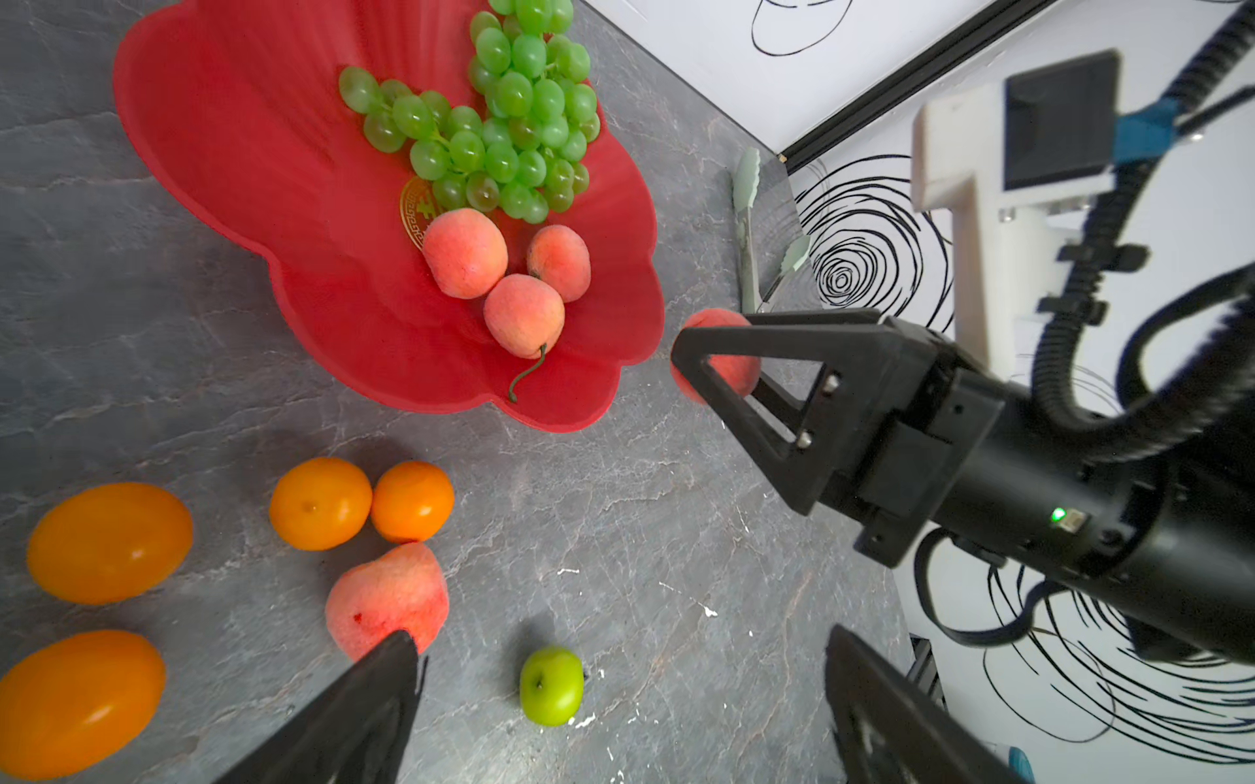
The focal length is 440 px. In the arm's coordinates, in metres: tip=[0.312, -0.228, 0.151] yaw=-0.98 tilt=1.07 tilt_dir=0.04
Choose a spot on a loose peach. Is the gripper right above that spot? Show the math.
Loose peach: pixel (387, 601)
Spot straight below the gripper: (429, 619)
Error right in the picture ≈ -0.016 m
Error up in the picture ≈ 0.006 m
Picture right, in the arm's axes = (cos(yaw), sin(yaw)) = (cos(-0.98), sin(-0.98)) = (0.557, -0.830)
Picture up, in the arm's axes = (-sin(yaw), cos(yaw)) = (0.830, 0.557)
Move = error right × picture right + error up × picture up = -0.016 × (0.557, -0.830) + 0.006 × (0.830, 0.557) = (-0.004, 0.017) m
New position = tip + move = (0.312, -0.228) + (-0.004, 0.017) = (0.308, -0.211) m
Length of the move = √((-0.004)² + 0.017²) = 0.017 m
Lined up (within 0.02 m)? 0.017 < 0.02, so yes
